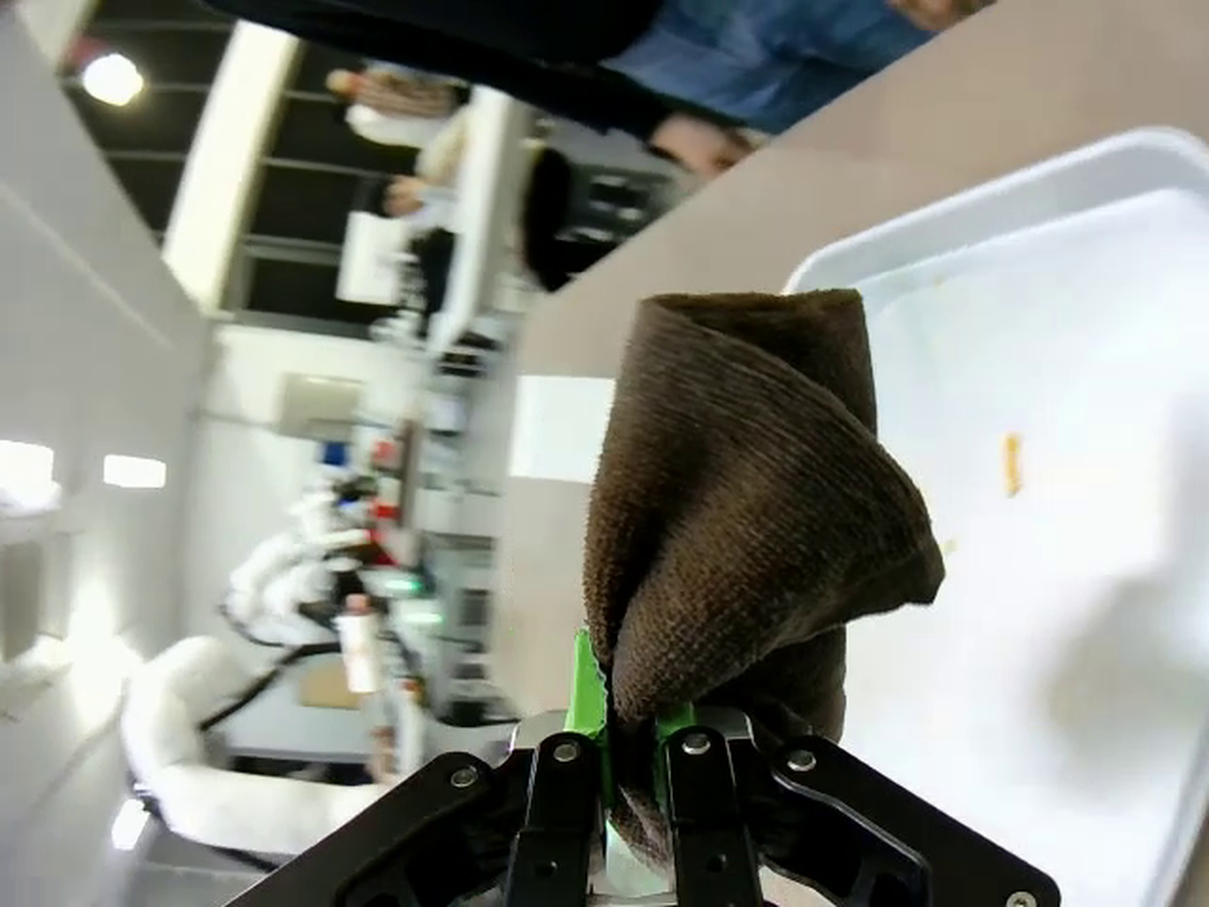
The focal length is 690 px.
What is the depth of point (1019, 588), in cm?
26.5
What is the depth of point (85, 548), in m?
2.865
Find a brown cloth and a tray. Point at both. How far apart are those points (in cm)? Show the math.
Brown cloth: at (758, 524), depth ≈ 10.7 cm
Tray: at (1039, 301), depth ≈ 26.5 cm
Offset in the image plane ≈ 19.3 cm
Depth offset = 26.5 - 10.7 = 15.8 cm
Distance = √(offset in the image plane² + depth offset²) = √(19.3² + 15.8²) = 24.9 cm
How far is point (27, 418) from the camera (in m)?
2.136
